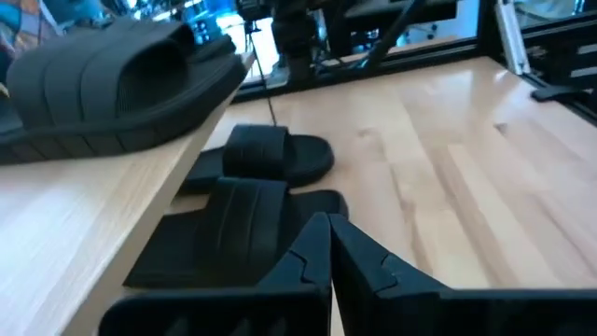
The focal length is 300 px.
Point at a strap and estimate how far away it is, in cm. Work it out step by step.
Pixel: (257, 147)
Edges: (224, 149), (288, 153)
Apparent span = √((288 − 224)² + (153 − 149)²) = 64 px
Actual span ≈ 8.2 cm
Distance from the camera = focal length × actual span ÷ apparent span = 300 × 8.2 ÷ 64 = 38.4 cm
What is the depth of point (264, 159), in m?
0.369
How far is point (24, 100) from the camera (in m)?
0.194
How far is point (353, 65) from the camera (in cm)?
64.9
